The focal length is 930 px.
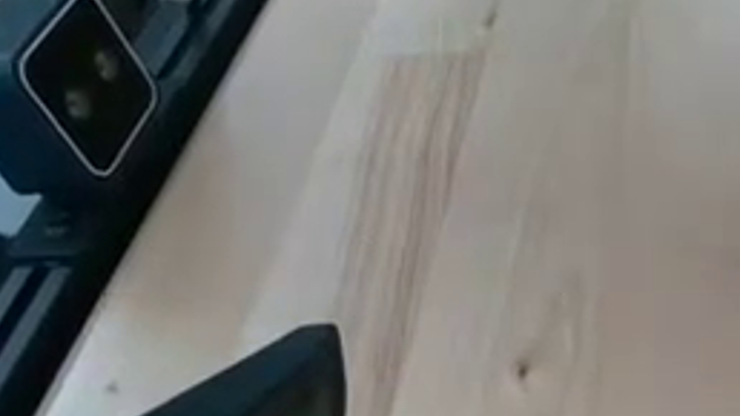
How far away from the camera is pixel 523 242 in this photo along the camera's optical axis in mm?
247

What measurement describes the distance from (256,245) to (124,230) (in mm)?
44

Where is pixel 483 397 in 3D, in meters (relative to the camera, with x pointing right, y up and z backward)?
(0.027, -0.044, -0.217)

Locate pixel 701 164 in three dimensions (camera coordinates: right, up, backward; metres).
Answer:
(0.092, 0.012, -0.249)

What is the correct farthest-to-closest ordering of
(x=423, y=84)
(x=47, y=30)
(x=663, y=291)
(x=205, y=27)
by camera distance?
(x=205, y=27)
(x=423, y=84)
(x=47, y=30)
(x=663, y=291)

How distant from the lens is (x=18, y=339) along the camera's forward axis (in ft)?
0.875

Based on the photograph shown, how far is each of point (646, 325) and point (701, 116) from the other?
77 millimetres

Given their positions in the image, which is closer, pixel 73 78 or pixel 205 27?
pixel 73 78

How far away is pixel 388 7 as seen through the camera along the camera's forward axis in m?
0.348

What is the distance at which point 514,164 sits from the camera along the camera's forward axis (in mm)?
270

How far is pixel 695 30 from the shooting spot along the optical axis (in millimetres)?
291

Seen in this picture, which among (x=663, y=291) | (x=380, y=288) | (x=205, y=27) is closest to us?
(x=663, y=291)

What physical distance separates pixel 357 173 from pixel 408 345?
7.0 centimetres

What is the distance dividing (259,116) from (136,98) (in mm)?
38

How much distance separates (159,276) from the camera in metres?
0.279

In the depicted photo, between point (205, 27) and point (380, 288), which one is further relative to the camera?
point (205, 27)

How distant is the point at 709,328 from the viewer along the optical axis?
0.211 metres

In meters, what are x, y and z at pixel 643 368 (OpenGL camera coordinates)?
(0.063, -0.037, -0.209)

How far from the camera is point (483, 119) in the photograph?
28.8cm

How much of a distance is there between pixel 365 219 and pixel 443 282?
0.118 feet

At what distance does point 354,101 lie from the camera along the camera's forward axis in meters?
0.313

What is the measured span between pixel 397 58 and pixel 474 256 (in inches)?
3.90
